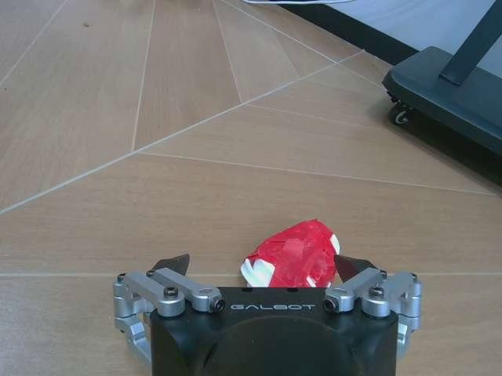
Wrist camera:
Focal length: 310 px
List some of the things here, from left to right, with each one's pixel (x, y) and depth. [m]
1. red and white bag: [302, 254], 0.241 m
2. black wheeled stand: [464, 97], 0.514 m

